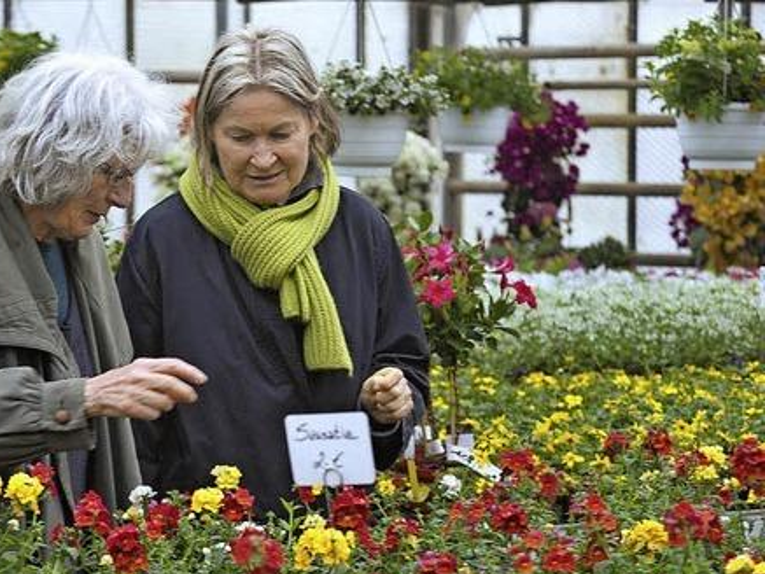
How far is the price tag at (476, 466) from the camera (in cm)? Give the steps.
Opposite edges: (445, 450), (502, 475)
Actual span ≈ 12.0 cm
Span in the image = √((502 − 445)² + (475 − 450)²) = 62 px
Focal length ≈ 4160 px
Depth = focal length × actual span ÷ span in the image = 4160 × 12.0 ÷ 62 = 805.2 cm
